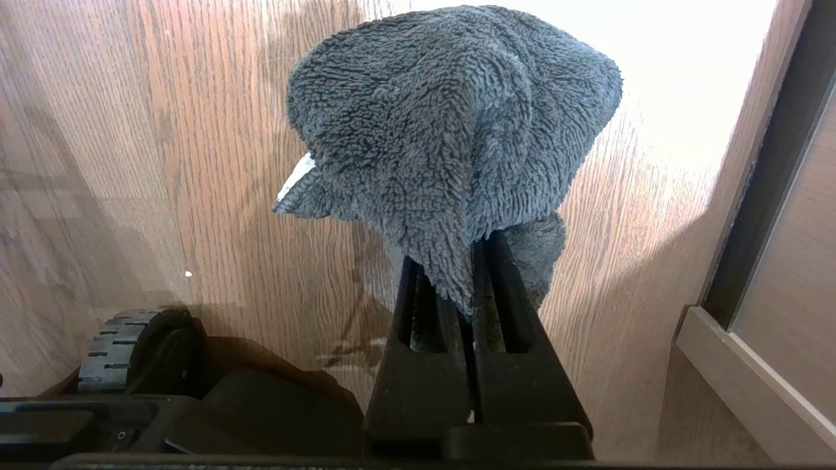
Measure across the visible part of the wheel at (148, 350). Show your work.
Real size ≈ 12.5 cm
Edge pixels: (88, 350), (199, 351)
Size in the image = √((199 − 88)² + (351 − 350)²) = 111 px
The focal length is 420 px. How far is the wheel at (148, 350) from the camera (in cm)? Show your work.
Distance from the camera = focal length × real size / size in the image = 420 × 12.5 / 111 = 47.3 cm
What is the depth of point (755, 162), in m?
0.512
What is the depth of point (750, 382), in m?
0.518
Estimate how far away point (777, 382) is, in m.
0.495
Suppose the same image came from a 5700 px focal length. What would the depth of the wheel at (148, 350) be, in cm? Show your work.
Distance from the camera = focal length × real size / size in the image = 5700 × 12.5 / 111 = 641.9 cm
